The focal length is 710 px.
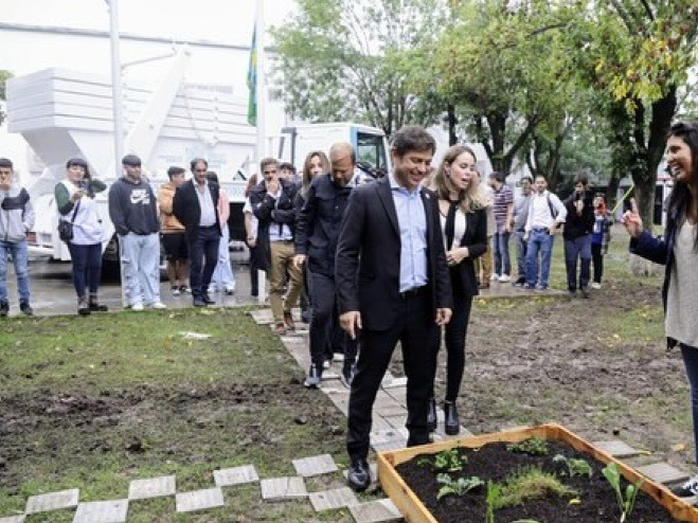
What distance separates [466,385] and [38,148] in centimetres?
1298

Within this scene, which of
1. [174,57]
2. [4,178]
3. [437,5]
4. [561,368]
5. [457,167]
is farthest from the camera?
[437,5]

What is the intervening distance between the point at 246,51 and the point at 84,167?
14.5m

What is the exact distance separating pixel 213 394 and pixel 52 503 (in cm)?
224

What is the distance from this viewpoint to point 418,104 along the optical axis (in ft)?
101

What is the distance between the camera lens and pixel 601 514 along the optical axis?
10.7ft

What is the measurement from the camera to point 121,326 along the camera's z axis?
951cm

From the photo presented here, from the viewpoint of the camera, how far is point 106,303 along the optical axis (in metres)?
11.7

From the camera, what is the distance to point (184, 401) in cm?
608

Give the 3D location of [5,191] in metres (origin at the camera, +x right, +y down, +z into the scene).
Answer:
(-4.20, -0.83, 9.84)

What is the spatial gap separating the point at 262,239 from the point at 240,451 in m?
5.70

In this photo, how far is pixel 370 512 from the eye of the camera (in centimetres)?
372

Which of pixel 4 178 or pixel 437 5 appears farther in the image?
pixel 437 5

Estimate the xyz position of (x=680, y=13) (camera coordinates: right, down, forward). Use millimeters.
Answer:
(3969, -2976, 8261)

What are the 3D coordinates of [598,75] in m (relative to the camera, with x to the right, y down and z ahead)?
(4.23, -3.13, 11.77)

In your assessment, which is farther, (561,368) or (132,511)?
(561,368)

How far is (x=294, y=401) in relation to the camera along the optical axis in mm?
5971

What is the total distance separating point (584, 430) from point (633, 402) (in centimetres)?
93

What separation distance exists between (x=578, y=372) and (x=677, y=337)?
3239mm

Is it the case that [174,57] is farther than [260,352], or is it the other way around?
[174,57]

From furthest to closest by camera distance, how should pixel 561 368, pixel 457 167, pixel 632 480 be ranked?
pixel 561 368 > pixel 457 167 > pixel 632 480

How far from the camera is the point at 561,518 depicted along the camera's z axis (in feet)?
10.5

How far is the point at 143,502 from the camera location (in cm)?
407
